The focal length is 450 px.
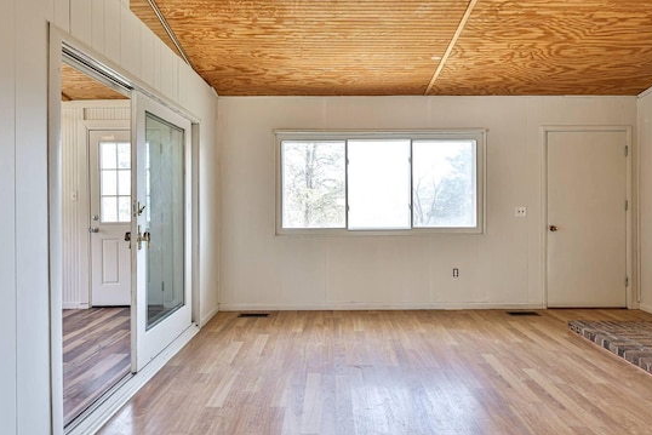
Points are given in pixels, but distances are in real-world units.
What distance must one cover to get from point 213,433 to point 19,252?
4.30ft

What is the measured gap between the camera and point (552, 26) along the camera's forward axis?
11.8 ft

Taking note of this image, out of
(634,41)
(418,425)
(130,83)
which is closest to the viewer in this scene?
(418,425)

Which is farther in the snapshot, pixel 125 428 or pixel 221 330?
pixel 221 330

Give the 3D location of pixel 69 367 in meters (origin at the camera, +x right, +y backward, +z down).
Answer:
(-1.89, -3.35, 1.11)

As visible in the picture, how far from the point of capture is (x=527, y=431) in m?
2.35

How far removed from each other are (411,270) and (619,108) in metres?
3.01

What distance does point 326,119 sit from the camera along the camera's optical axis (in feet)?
16.7

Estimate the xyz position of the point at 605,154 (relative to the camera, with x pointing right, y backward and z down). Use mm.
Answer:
(3191, -5025, -720)

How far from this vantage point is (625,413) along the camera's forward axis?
255 centimetres

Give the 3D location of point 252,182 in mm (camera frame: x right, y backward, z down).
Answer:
(-836, -5113, -403)

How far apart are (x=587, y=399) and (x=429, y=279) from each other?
2.43 m

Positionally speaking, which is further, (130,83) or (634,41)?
(634,41)

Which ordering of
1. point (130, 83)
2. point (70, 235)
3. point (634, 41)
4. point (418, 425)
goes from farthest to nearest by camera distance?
point (70, 235)
point (634, 41)
point (130, 83)
point (418, 425)

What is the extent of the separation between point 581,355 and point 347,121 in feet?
10.6

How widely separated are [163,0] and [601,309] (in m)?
5.36

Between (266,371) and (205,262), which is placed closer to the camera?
(266,371)

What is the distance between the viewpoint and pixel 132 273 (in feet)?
9.96

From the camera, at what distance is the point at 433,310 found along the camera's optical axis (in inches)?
198

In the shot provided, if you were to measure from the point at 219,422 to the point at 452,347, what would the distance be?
2.09 metres

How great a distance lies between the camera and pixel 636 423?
8.00 feet

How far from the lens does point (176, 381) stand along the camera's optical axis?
3.10 metres

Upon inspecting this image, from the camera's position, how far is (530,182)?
506 cm
